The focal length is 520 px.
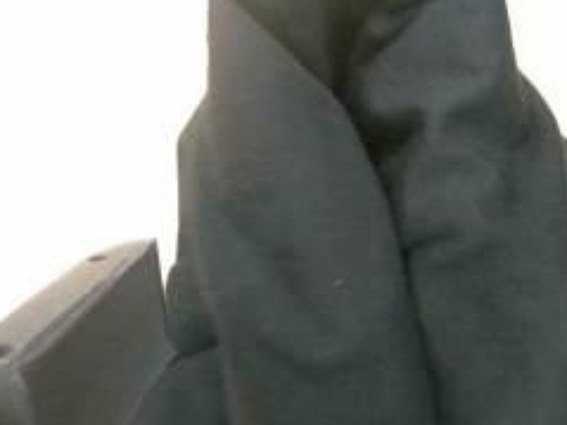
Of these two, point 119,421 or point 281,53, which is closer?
point 119,421

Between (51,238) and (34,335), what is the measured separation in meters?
0.177

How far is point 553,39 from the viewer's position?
0.848 feet

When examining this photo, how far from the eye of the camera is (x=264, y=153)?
13.0 cm

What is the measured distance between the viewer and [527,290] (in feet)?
0.388

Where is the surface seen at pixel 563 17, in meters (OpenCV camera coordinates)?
(0.154, -0.107, 0.263)

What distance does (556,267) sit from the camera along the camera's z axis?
0.392 feet

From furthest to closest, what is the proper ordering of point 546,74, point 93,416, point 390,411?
point 546,74, point 390,411, point 93,416

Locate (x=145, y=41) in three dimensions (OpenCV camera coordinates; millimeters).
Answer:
(-66, -84, 266)

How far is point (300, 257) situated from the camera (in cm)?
12.3

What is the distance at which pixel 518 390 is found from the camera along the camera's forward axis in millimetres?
117

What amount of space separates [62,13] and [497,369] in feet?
0.862

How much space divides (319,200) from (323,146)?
1.6 cm

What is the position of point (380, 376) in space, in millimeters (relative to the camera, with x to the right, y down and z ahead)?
(23, 38, 116)

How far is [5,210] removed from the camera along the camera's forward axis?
237 millimetres

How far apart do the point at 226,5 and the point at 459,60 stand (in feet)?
0.208

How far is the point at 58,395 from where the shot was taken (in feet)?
0.223

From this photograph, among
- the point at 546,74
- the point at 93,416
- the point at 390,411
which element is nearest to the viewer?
the point at 93,416

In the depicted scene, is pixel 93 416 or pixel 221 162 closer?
pixel 93 416

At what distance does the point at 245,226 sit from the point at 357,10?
7.5 cm

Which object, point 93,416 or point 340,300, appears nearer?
point 93,416

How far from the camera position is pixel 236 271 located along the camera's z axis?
5.20 inches
